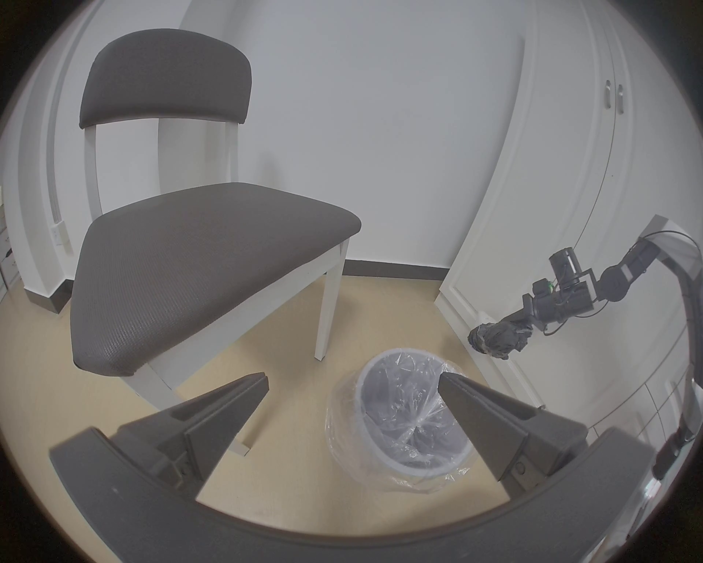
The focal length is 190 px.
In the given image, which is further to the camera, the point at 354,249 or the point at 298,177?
the point at 354,249

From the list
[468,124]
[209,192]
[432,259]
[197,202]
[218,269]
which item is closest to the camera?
[218,269]

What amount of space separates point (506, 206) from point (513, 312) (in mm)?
369

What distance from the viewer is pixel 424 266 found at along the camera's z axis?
104.5cm

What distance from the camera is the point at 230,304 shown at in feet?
0.406

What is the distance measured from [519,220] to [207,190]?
0.874 metres

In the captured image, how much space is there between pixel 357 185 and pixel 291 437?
0.849 m

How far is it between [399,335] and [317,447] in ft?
1.568

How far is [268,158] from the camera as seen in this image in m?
0.575

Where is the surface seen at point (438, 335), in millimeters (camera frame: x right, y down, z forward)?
(371, 228, 747)

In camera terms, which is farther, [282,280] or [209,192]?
[209,192]

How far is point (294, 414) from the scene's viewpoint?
0.405 m

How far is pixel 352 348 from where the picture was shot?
617 mm

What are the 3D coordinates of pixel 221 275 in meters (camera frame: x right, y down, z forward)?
(-0.097, -0.005, 0.124)

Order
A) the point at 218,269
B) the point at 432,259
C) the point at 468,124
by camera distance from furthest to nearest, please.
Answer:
the point at 432,259, the point at 468,124, the point at 218,269

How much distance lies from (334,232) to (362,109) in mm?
626

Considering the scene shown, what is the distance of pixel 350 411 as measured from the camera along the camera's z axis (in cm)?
25.5

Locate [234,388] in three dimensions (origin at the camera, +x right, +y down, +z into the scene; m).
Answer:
(-0.052, 0.047, 0.069)

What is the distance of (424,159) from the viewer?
683 millimetres

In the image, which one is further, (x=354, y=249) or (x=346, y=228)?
(x=354, y=249)

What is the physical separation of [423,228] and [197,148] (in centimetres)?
99.8

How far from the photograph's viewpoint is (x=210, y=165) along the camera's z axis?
0.527 meters

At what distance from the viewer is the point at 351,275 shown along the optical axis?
0.970 metres
